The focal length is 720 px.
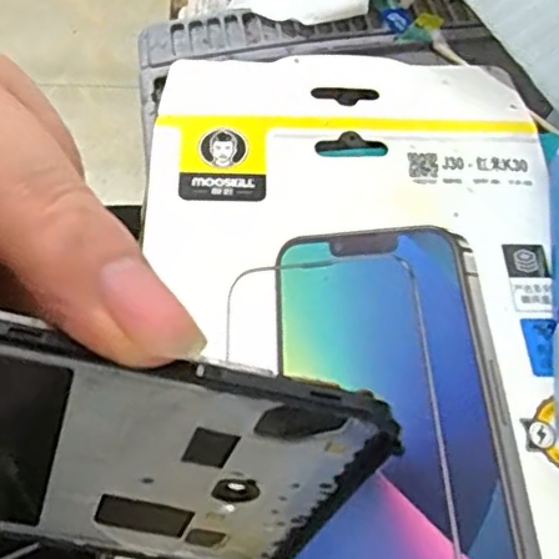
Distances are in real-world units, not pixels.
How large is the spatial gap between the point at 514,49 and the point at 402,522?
146mm

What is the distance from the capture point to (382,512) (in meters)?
0.171

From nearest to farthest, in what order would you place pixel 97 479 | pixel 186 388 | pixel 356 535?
pixel 186 388 < pixel 97 479 < pixel 356 535

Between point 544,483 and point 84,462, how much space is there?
4.21 inches

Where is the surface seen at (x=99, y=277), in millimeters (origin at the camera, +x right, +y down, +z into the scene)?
(-25, -1, 101)

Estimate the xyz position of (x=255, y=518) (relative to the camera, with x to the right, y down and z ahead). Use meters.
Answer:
(-0.005, 0.044, 0.147)

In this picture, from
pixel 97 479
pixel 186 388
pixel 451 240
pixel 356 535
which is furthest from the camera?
pixel 451 240

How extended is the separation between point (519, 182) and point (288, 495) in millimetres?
125

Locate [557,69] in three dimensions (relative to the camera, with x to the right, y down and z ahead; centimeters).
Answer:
(8.9, -6.8, 22.4)

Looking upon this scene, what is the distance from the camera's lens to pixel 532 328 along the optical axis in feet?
0.637

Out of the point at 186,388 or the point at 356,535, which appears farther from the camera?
the point at 356,535

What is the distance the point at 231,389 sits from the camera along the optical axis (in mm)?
109

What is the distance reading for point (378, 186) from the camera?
0.212 m

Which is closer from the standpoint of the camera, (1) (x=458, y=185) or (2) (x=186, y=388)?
(2) (x=186, y=388)

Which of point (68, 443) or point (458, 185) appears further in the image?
point (458, 185)

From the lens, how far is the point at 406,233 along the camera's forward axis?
205 millimetres

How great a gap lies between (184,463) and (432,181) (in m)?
0.121

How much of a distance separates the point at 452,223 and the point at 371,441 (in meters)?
0.105

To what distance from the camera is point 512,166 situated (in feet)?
0.715

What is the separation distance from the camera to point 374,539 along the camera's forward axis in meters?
0.169

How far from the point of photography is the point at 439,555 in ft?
0.553

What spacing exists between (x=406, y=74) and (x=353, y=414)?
0.510 feet

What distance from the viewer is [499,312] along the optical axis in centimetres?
19.7
